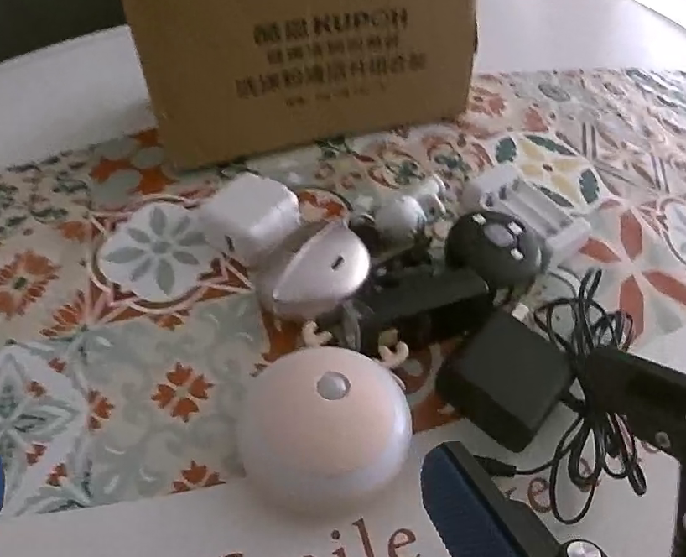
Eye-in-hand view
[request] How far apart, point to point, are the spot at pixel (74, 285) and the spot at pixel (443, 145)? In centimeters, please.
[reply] Approx. 26.9 cm
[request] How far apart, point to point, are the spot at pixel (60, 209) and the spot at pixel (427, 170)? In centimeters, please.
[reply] Approx. 25.5 cm
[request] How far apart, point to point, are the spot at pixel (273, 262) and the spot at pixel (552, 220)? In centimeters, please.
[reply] Approx. 17.9 cm
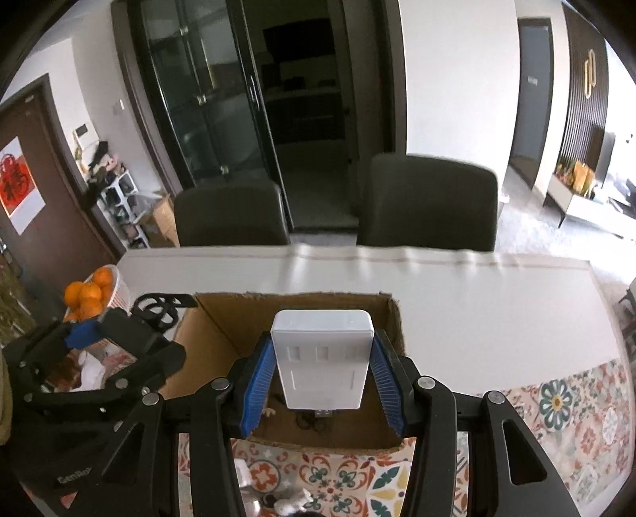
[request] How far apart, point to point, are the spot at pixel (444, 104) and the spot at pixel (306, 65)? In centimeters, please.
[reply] Approx. 232.0 cm
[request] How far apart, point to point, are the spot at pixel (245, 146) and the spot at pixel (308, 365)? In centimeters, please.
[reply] Approx. 149.1 cm
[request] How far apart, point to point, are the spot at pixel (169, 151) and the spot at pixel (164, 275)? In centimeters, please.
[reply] Approx. 130.6 cm
